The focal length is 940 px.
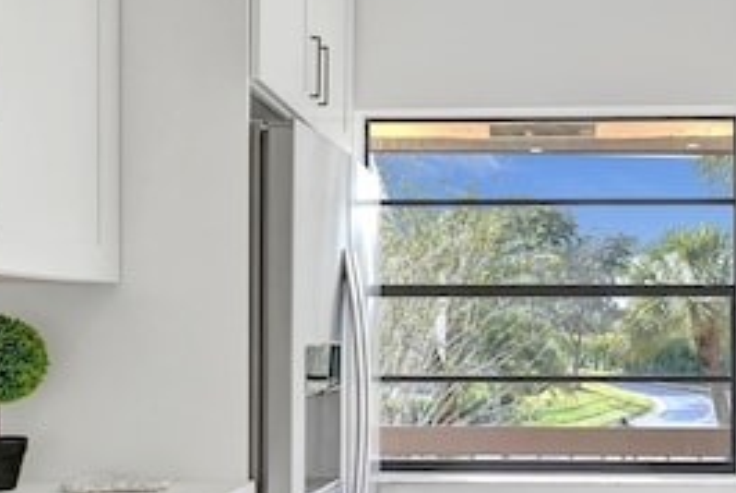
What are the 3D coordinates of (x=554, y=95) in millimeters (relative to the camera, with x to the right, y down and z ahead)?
(668, -534, 3339)

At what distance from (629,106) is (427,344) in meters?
1.13

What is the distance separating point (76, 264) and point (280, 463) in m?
0.64

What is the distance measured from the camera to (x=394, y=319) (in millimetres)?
3532

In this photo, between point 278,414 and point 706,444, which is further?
point 706,444

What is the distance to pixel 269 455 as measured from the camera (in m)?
2.29

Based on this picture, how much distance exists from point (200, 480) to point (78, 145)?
2.61ft

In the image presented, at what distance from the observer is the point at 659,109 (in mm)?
3263

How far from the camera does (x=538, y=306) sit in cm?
344

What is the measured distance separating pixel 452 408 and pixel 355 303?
0.91m

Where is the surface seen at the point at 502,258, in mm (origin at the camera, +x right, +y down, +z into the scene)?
(502, 47, 3476)

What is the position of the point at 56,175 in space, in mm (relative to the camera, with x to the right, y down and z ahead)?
(-630, -139, 2126)

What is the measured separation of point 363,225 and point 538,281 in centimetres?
81

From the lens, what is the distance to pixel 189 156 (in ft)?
7.73

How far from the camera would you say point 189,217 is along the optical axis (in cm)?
234

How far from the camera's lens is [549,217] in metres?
3.46

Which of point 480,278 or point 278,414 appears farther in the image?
point 480,278

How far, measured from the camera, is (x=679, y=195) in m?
3.37

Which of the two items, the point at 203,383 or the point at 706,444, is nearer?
the point at 203,383

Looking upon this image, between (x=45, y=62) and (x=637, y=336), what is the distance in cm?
217

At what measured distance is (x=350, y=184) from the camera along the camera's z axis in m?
2.79
